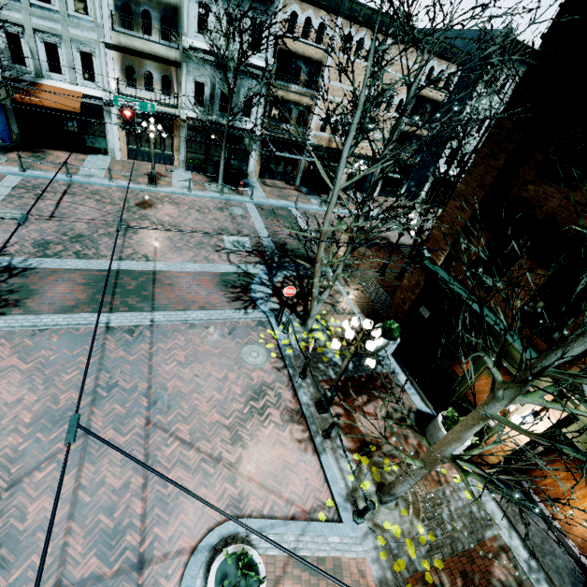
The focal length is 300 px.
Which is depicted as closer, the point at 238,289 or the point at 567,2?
the point at 567,2

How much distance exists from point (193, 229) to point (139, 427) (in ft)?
35.2

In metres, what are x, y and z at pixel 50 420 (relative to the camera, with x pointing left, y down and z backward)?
(5.81, 3.04, -7.18)

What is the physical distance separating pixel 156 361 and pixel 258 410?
345 cm

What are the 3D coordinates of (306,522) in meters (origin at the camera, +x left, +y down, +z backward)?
(-0.28, 5.13, -6.70)

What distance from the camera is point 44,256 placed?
1145cm

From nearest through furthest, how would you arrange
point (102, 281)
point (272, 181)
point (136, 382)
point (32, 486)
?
point (32, 486)
point (136, 382)
point (102, 281)
point (272, 181)

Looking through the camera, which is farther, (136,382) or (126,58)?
(126,58)

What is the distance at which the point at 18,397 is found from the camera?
24.2 feet

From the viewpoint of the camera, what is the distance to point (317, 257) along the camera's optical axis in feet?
30.5

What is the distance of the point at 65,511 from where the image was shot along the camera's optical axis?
5.98 m

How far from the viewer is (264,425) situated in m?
8.37

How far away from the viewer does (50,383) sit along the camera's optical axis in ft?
25.7

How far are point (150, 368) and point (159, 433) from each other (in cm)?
204

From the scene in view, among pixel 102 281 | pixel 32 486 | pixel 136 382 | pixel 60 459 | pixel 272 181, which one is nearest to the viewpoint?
pixel 32 486

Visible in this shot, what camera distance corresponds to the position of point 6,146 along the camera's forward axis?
17.6 meters

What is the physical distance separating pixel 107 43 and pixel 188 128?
5.60m

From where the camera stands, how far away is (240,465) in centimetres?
742

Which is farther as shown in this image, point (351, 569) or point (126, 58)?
point (126, 58)

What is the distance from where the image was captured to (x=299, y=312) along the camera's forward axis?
1235cm

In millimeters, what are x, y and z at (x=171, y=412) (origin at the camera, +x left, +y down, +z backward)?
(3267, 3200, -8024)

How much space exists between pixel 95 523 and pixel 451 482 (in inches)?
341

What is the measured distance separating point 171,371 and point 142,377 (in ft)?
2.55
